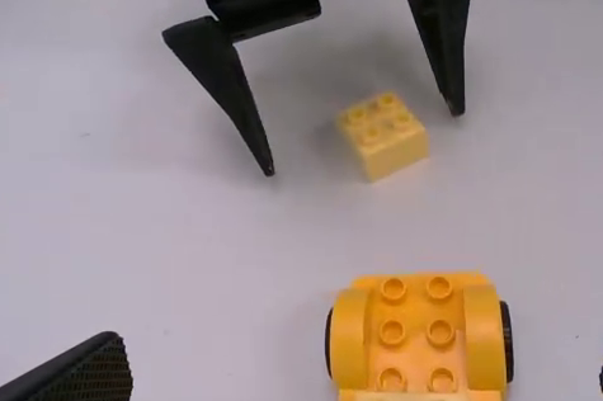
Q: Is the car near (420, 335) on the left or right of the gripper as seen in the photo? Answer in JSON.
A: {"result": "right"}
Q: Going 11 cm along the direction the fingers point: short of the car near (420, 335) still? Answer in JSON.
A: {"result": false}
